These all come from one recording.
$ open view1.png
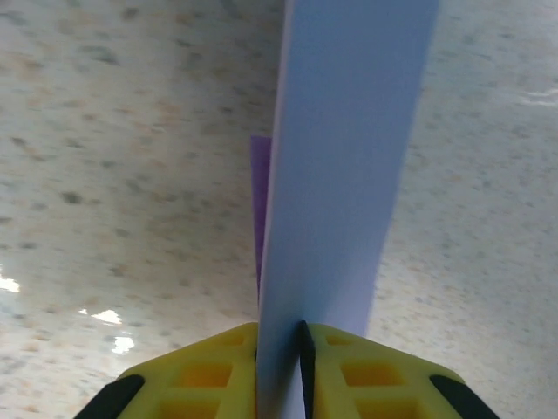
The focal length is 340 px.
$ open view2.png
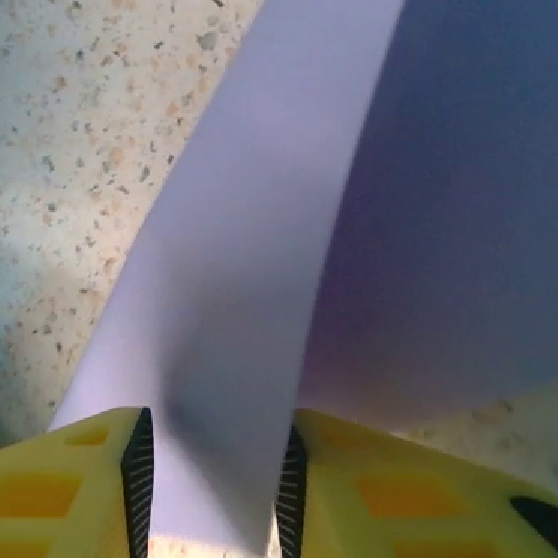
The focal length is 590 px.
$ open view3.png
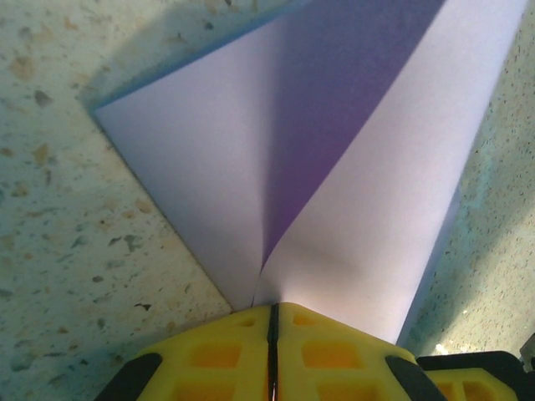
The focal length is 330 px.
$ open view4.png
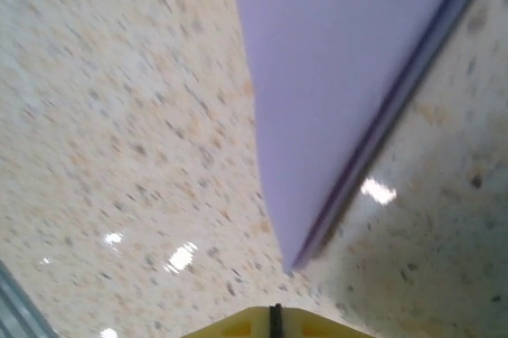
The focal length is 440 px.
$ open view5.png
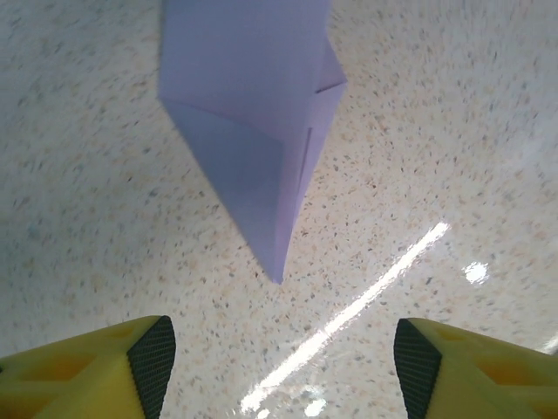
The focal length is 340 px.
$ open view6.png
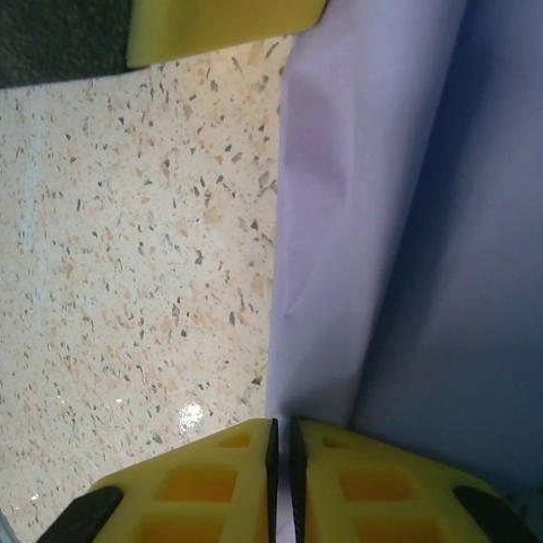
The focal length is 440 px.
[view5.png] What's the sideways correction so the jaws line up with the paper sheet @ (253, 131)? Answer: Roughly 2.0 cm to the left for the paper sheet @ (253, 131).
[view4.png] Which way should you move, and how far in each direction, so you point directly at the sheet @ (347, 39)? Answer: 1.4 cm to the right and 5.6 cm up to line up with the sheet @ (347, 39).
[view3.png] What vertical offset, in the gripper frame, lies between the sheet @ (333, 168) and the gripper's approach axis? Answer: Moving 4.0 cm up aligns it.
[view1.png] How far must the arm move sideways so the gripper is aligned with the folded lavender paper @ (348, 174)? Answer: Close to 2.3 cm to the right.
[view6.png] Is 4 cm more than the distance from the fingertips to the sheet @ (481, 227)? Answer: No.
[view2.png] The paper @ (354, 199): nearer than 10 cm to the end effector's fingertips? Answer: Yes.
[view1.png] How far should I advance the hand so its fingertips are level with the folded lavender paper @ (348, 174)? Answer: Estimated 4.6 cm.
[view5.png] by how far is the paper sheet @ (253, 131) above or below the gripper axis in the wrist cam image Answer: A correction of 2.0 cm up.
